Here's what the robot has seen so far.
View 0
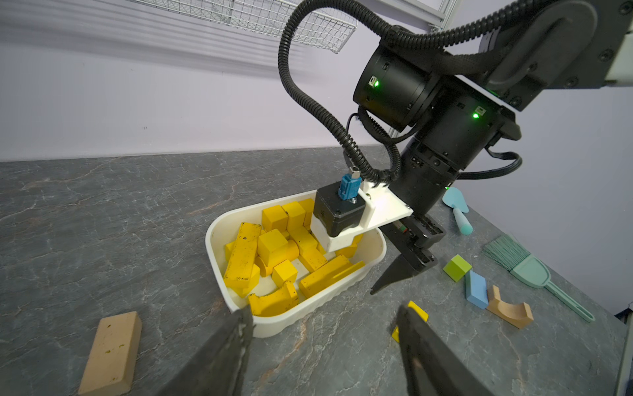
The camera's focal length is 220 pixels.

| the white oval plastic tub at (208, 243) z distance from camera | 27.0 cm |
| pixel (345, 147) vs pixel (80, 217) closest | Pixel (345, 147) |
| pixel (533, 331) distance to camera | 37.0 cm |
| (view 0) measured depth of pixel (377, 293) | 35.4 cm |
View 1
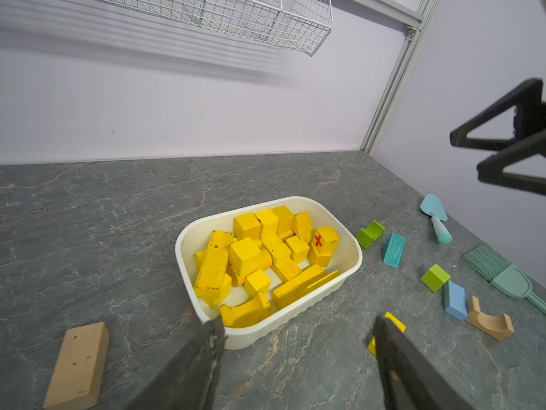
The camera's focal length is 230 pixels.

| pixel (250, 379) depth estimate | 25.7 cm |
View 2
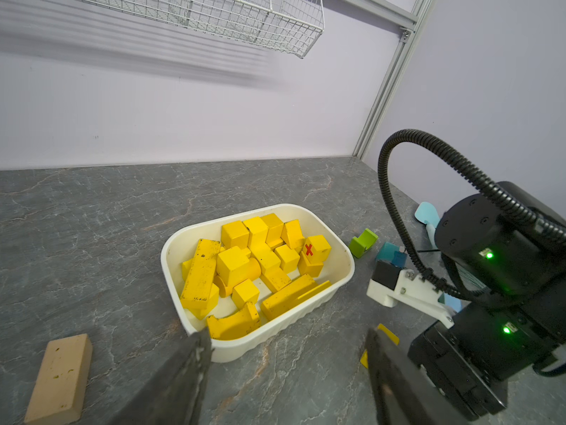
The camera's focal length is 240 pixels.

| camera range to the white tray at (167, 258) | 28.3 cm |
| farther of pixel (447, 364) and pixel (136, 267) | Pixel (136, 267) |
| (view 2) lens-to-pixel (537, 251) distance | 16.0 cm |
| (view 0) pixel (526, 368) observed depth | 31.9 cm |
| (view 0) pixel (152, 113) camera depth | 46.7 cm |
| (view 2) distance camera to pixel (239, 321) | 29.4 cm |
